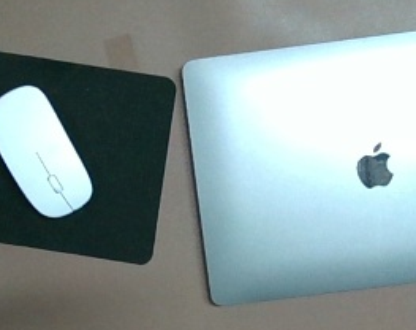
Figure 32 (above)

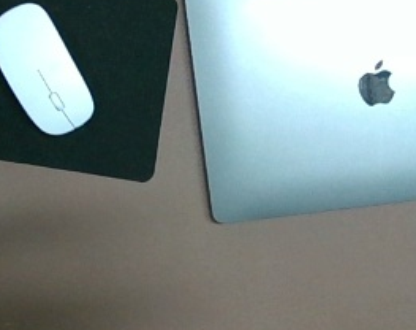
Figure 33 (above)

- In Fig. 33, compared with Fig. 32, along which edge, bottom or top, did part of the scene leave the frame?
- Top.
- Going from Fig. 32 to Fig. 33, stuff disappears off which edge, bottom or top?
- Top.
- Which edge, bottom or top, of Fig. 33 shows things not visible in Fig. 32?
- Bottom.
